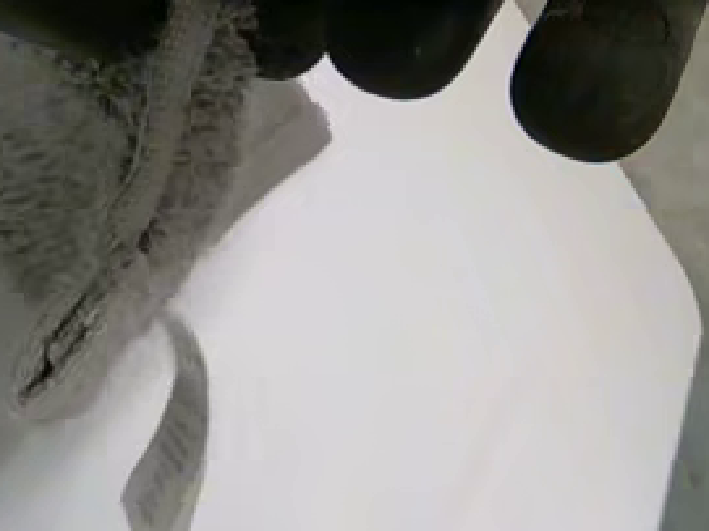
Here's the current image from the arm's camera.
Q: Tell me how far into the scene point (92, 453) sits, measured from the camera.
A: 0.309 meters
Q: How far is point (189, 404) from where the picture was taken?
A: 0.346 meters
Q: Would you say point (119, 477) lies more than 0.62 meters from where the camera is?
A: nope
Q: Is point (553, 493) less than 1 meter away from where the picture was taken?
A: yep
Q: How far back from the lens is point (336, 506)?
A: 0.388 meters
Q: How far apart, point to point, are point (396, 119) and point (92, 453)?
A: 0.281 meters
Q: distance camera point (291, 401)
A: 0.388 meters
